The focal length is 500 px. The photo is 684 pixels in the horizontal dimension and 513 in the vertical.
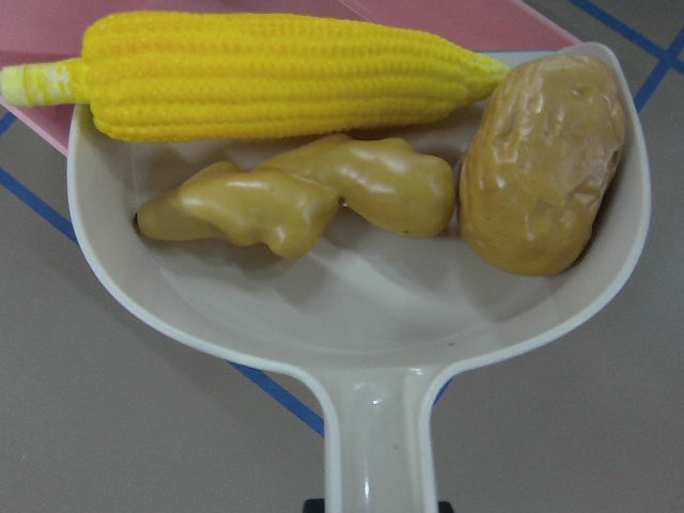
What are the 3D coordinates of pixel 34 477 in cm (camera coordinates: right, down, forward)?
(-22.1, 15.7, 35.5)

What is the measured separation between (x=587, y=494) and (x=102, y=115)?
378 mm

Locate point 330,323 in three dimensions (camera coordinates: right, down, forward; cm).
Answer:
(-0.5, 2.6, 19.8)

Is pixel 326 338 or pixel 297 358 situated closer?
pixel 297 358

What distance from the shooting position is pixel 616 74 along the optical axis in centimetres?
18.2

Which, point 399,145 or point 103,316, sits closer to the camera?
point 399,145

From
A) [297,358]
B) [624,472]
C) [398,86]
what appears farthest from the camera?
[624,472]

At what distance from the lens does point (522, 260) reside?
17.6cm

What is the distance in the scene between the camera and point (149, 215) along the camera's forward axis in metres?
0.187

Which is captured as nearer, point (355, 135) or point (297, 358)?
point (297, 358)

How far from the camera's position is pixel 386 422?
0.460ft

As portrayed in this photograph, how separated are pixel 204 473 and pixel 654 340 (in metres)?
0.342

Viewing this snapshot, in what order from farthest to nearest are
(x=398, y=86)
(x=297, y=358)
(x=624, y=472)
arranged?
(x=624, y=472), (x=398, y=86), (x=297, y=358)

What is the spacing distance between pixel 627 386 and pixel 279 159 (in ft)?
1.035

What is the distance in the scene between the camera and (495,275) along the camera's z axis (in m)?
0.196

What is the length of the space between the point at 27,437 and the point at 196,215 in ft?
0.947

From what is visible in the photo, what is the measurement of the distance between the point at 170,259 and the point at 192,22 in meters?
0.087

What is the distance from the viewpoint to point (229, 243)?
199 millimetres

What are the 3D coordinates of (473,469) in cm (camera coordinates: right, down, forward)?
(9.3, 14.9, 35.2)

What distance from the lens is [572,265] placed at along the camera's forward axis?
0.609 ft

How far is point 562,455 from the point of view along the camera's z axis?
0.353 metres

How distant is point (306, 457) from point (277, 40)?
0.284 metres

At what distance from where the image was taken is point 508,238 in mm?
174
